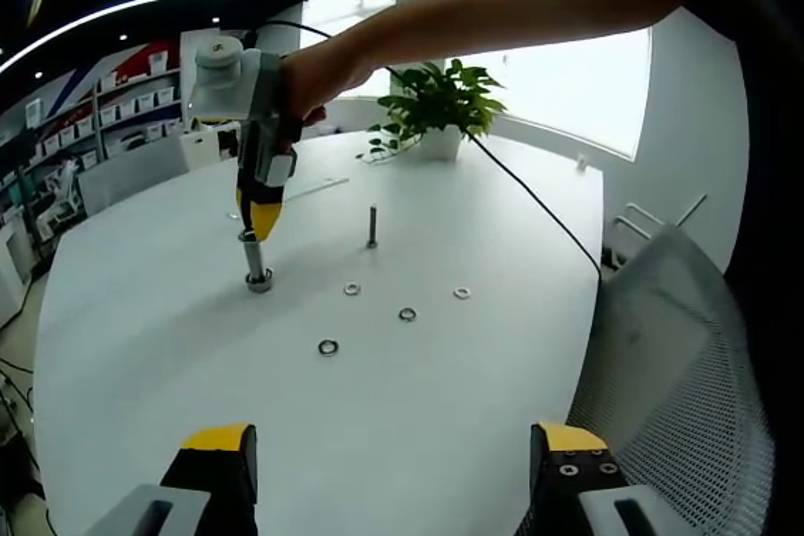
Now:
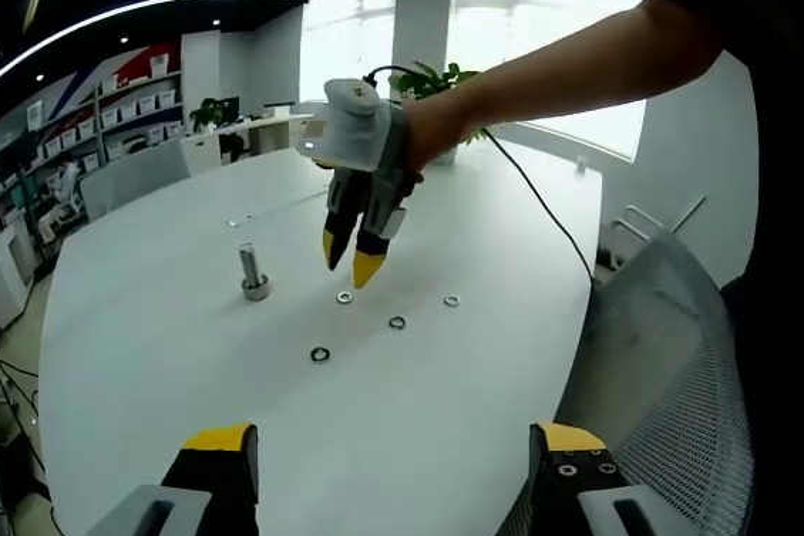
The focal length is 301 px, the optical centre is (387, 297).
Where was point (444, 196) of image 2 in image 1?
[450, 190]
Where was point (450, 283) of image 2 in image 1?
[460, 275]
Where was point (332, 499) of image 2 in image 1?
[344, 500]
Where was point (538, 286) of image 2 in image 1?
[547, 280]
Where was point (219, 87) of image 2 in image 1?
hidden
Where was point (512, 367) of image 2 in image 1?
[525, 360]
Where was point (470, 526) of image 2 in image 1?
[489, 525]
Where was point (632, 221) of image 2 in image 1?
[633, 218]
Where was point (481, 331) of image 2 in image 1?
[492, 325]
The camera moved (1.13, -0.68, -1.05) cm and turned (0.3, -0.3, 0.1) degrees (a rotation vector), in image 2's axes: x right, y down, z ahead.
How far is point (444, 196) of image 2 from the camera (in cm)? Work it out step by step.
Same point in image 1: (450, 190)
Lens distortion: small
With the camera's turn undone = (450, 190) rotated by (-0.3, 0.3, -0.1) degrees = (451, 192)
Parallax in x = 451 − 444 = 7 px, too small to triangulate
Depth by eye ≈ 66.2 cm
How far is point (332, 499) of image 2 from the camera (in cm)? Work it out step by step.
Same point in image 1: (344, 500)
Lens distortion: too large to triangulate
Depth by eye ≈ 17.4 cm
